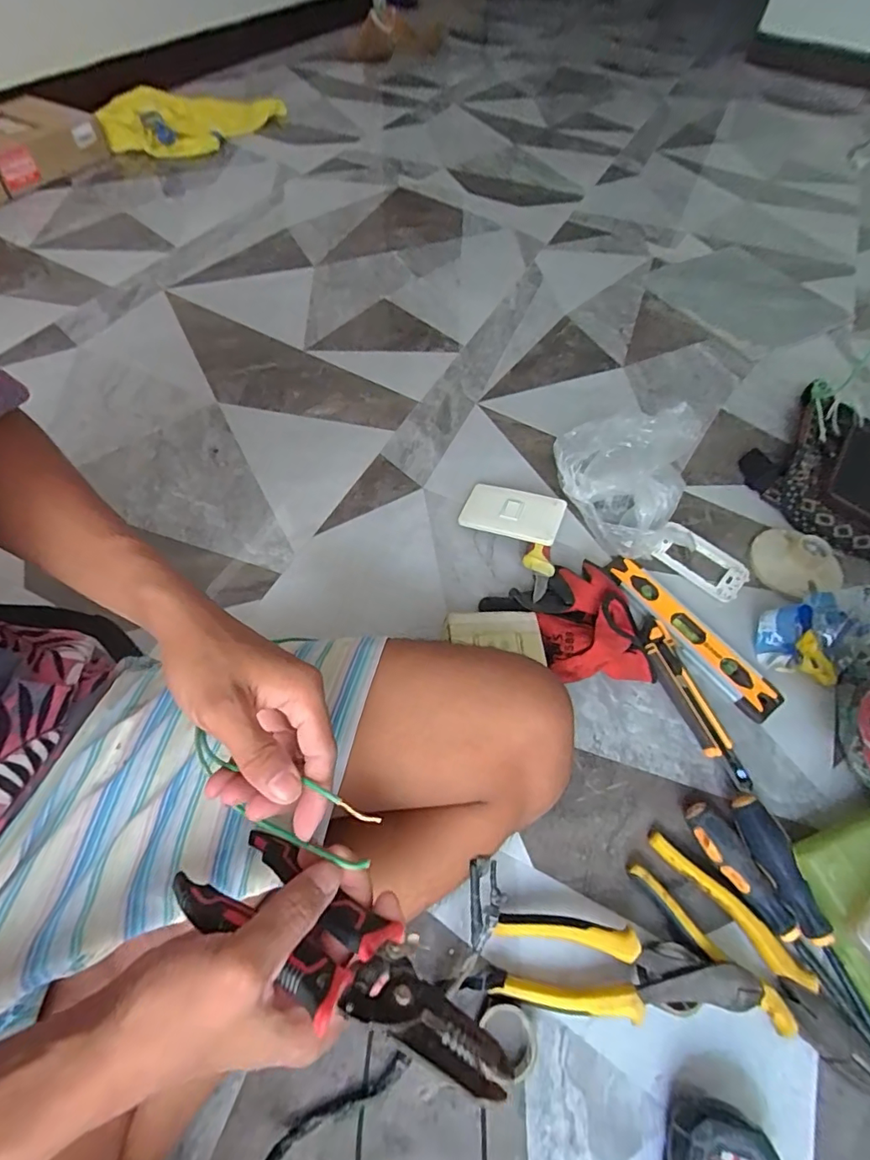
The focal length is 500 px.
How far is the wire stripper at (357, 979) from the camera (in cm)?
23.8
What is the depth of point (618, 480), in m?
0.497
